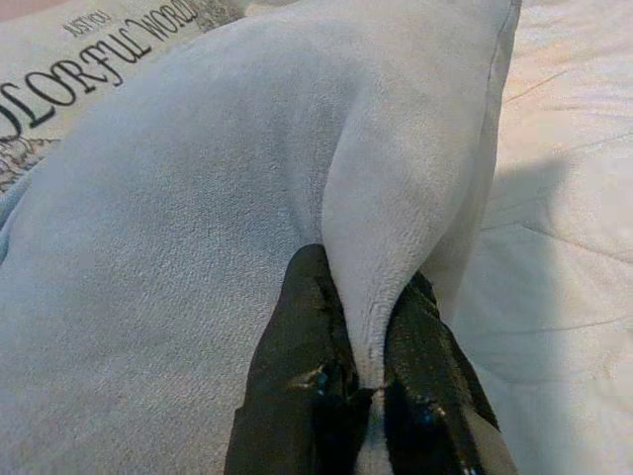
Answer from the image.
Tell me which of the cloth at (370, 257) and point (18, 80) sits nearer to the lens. Of the cloth at (370, 257) and point (18, 80), the one in front from the camera's view is the cloth at (370, 257).
